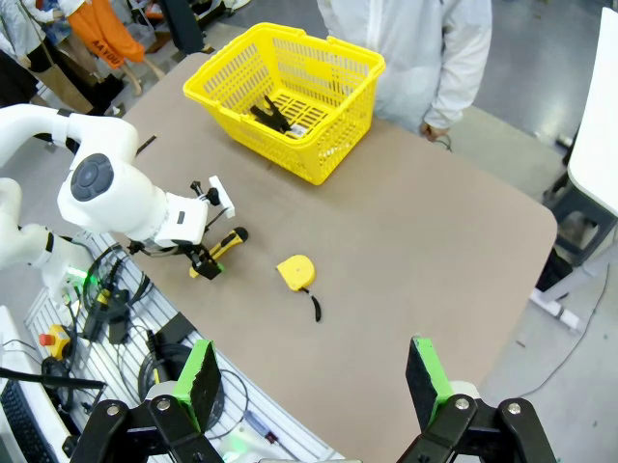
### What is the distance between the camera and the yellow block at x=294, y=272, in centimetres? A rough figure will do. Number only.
62

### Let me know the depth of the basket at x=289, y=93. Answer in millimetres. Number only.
825

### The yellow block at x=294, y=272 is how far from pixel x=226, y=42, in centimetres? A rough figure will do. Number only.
268

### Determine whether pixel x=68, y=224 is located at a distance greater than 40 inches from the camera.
yes

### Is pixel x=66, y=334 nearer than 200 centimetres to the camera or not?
yes

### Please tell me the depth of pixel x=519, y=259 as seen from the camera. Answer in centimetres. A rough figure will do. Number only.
57

